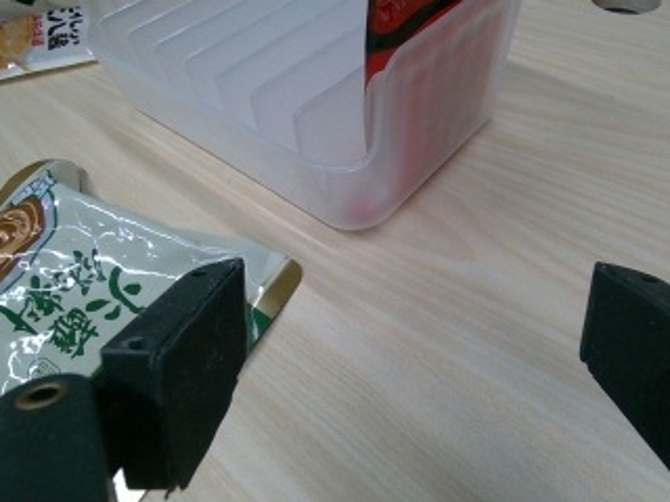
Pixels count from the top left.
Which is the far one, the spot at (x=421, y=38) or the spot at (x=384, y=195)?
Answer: the spot at (x=384, y=195)
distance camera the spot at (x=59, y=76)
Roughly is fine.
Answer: 355 mm
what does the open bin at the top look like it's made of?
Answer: Translucent plastic
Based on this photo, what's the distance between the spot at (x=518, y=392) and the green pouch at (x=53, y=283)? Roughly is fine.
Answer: 206 mm
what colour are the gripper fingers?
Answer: Black
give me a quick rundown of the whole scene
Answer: A gripper is over a light wood-look surface, with its fingers at the left and right edges. A shiny white and green packet with gold ends lies on the left, partly hidden by a finger. Behind it is a clear ribbed bin with a red and black item in it, and another packet is partly visible at the top left.
